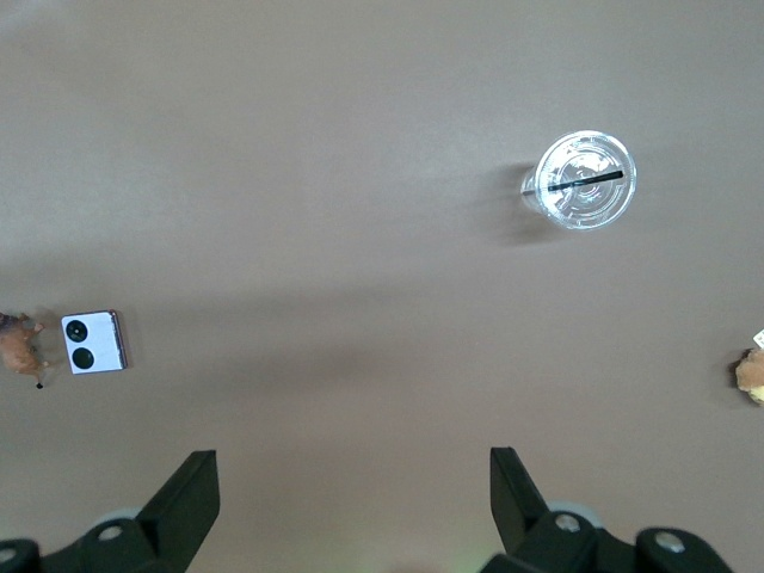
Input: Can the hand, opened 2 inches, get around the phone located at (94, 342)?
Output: no
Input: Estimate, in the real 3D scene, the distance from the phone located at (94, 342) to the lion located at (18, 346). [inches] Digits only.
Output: 3.8
